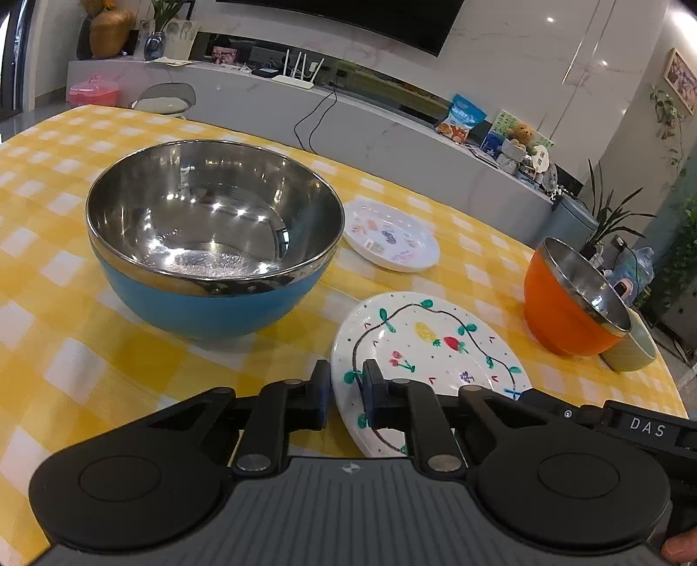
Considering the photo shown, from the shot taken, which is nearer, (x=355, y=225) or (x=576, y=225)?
(x=355, y=225)

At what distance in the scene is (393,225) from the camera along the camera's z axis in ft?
1.001

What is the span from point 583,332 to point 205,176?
290mm

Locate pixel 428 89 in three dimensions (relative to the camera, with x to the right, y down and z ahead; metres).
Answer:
(0.390, -0.997, 1.358)

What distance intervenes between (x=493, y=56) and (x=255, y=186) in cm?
166.1

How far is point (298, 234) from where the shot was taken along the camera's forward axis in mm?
169

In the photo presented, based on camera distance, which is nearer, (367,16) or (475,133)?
(367,16)

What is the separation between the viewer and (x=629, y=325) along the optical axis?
0.707 feet

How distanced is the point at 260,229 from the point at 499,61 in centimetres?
168.8

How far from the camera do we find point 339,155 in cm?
140.7

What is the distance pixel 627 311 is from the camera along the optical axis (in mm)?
232

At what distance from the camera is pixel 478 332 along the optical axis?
0.219 metres

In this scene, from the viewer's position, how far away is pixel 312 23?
118.4 cm

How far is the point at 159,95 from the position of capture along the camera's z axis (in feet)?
2.853

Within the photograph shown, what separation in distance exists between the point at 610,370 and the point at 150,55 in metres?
2.065

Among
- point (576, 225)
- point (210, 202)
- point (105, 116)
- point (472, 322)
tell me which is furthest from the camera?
point (576, 225)

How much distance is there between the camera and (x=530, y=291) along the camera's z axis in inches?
9.95

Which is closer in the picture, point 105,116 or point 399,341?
point 399,341

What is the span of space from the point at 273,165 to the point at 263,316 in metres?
0.097

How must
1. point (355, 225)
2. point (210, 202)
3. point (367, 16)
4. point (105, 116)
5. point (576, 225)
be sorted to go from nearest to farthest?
point (210, 202) < point (355, 225) < point (105, 116) < point (367, 16) < point (576, 225)

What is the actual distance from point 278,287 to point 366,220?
0.195 meters

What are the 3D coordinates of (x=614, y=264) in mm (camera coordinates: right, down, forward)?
(1883, -190, 1747)

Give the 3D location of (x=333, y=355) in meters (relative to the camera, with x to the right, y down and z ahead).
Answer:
(-0.008, 0.033, 0.164)
